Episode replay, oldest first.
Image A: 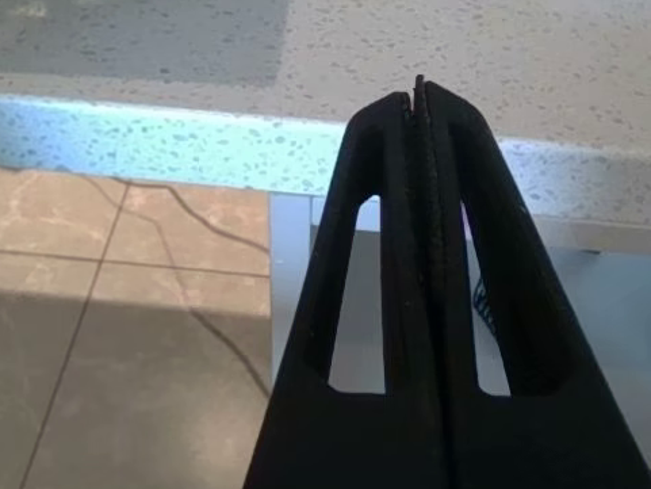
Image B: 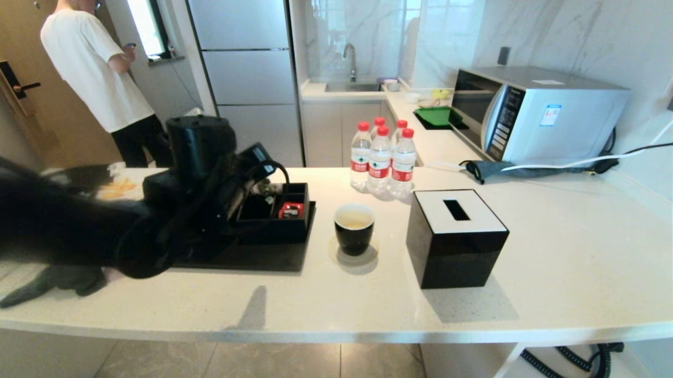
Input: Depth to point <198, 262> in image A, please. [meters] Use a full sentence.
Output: The range from the camera to point <198, 262> in image A is 1.216 m.
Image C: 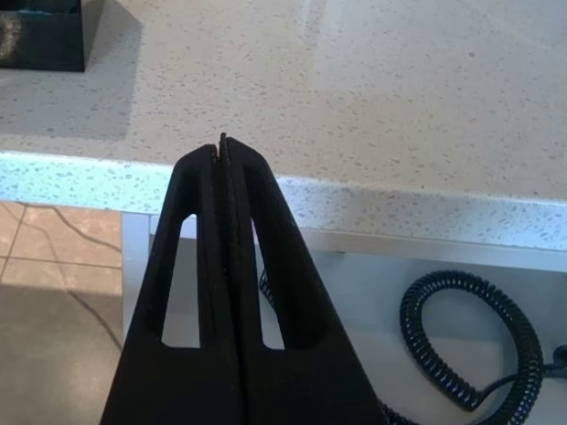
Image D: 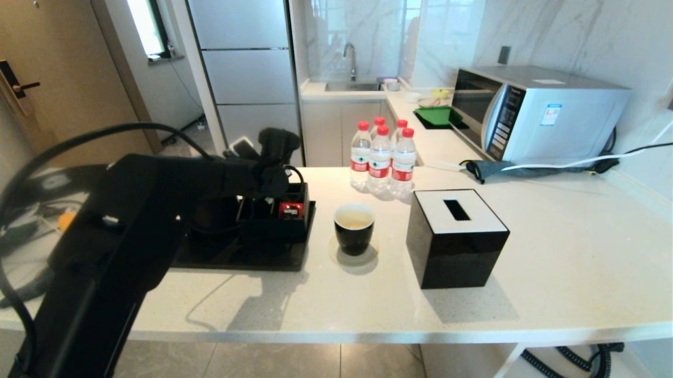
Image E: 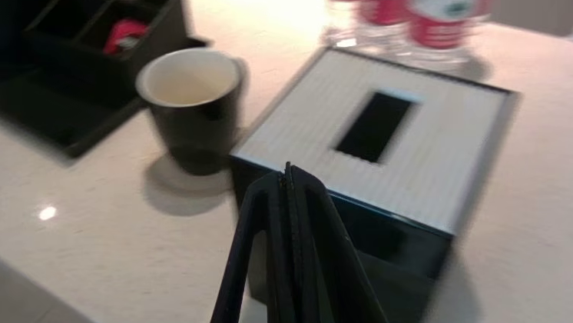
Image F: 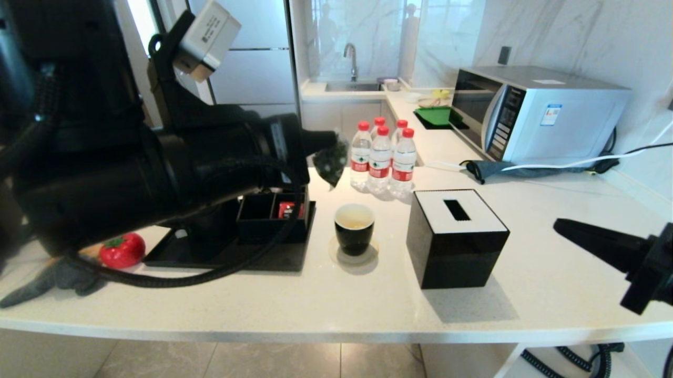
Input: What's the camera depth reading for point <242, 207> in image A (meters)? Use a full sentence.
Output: Point <242, 207> in image A sits 1.286 m from the camera.
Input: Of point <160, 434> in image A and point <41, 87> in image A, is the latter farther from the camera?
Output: No.
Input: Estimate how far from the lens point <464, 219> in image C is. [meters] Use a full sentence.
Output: The range from the camera to point <464, 219> in image C is 0.332 m.
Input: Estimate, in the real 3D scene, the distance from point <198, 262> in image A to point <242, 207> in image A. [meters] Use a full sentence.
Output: distance from point <198, 262> in image A to point <242, 207> in image A is roughly 0.118 m
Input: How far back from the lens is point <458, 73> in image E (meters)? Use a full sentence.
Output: The z-distance from the camera to point <458, 73> in image E is 0.569 m.
